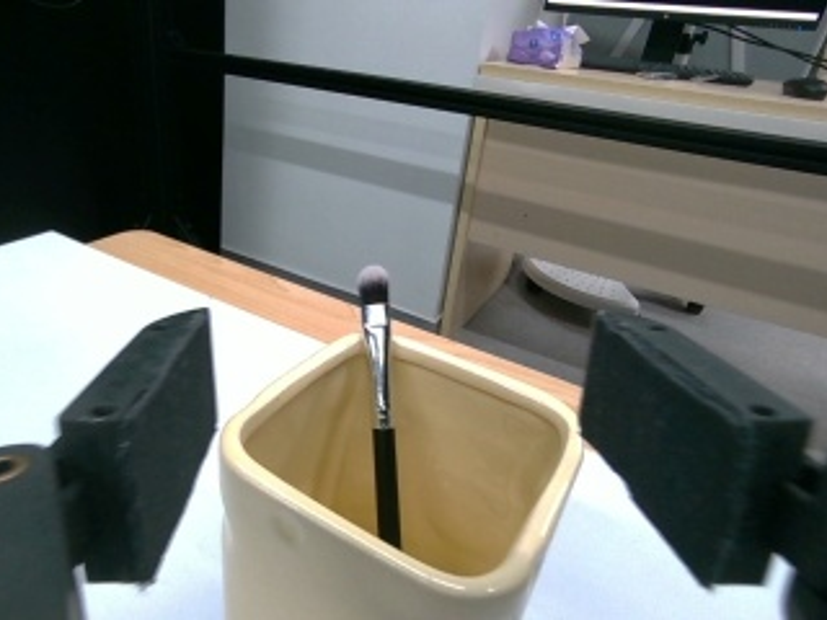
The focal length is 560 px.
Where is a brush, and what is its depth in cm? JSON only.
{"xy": [386, 481], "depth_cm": 16.9}
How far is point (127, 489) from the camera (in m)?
0.067
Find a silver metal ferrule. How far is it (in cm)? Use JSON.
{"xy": [376, 313], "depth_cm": 18.9}
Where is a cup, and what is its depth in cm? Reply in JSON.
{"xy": [489, 445], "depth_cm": 18.3}
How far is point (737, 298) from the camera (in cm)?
116.6
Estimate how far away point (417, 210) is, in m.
1.454
